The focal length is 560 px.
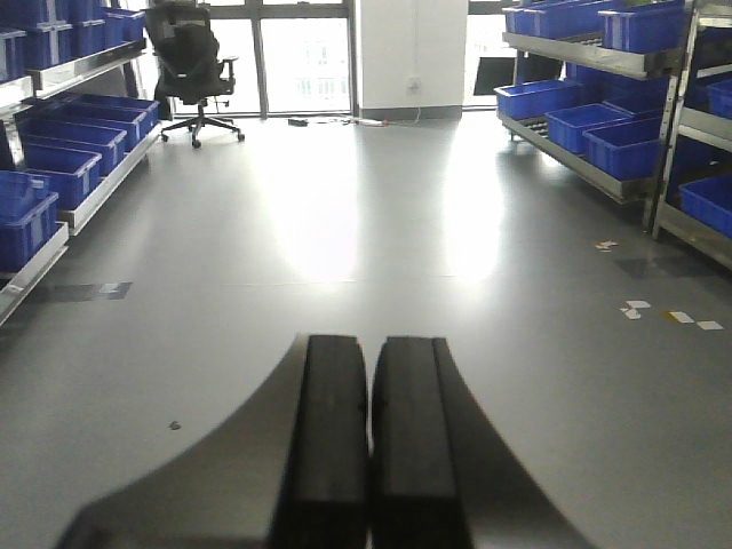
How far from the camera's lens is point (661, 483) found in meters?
1.249

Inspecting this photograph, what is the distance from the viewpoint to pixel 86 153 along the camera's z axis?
93.64 inches

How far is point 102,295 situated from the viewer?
6.661ft

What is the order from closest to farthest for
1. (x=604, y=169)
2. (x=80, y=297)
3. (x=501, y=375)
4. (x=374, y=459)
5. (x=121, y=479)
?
(x=374, y=459) < (x=121, y=479) < (x=501, y=375) < (x=80, y=297) < (x=604, y=169)

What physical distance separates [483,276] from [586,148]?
1021 mm

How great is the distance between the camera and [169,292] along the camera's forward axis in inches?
80.52

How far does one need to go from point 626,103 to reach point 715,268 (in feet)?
4.068

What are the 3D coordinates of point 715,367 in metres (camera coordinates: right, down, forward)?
(1.033, 0.333, 1.614)

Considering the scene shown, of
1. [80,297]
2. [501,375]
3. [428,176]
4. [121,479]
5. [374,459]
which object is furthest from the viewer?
[428,176]

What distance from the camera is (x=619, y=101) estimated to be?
3.077 m

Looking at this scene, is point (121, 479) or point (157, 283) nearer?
point (121, 479)

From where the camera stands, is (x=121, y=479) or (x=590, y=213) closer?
(x=121, y=479)

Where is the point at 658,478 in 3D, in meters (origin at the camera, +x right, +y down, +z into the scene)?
(0.681, 0.506, 1.262)

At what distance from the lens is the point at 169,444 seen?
1.367 m

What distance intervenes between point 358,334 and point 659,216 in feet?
4.702

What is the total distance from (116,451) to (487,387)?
954mm

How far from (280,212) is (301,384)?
269.2cm

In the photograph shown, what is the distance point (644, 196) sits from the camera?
247.6cm

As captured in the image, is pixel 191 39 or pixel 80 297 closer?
pixel 80 297

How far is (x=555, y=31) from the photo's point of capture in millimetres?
3033

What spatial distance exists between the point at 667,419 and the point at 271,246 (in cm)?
154.8

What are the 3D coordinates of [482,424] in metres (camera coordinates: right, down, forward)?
(0.021, 0.028, 0.090)

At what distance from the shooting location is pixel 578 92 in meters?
3.484
